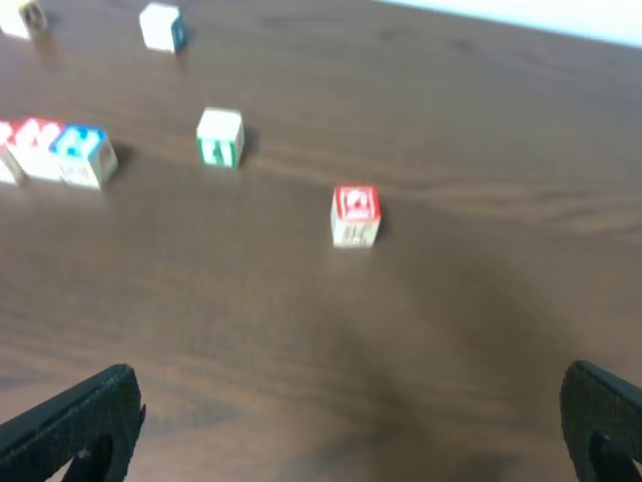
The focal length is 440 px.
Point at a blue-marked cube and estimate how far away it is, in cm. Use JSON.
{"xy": [82, 149], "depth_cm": 30.4}
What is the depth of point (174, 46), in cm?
43.4
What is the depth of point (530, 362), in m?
0.280
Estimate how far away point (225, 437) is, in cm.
23.3
